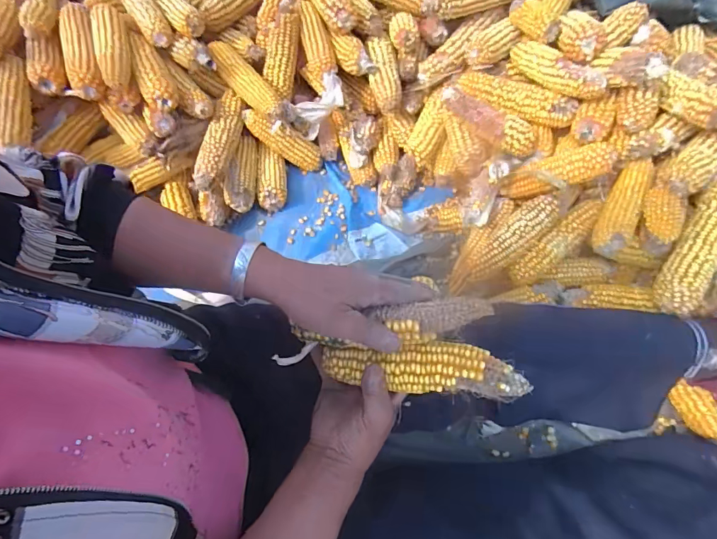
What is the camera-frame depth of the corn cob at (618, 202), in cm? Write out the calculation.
Opposite edges: (648, 158), (605, 257)
True size across the line of sight: about 14.6 cm
Size in pixels = sqrt((648 - 605)^2 + (257 - 158)^2) = 108 px
Focal length: about 420 px
Depth = focal length * true size / size in pixels = 420 * 14.6 / 108 = 56.8 cm
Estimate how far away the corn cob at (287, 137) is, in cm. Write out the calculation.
Opposite edges: (242, 114), (321, 166)
True size across the line of sight: about 15.8 cm
Size in pixels = sqrt((321 - 242)^2 + (166 - 114)^2) = 95 px
Depth = focal length * true size / size in pixels = 420 * 15.8 / 95 = 69.9 cm
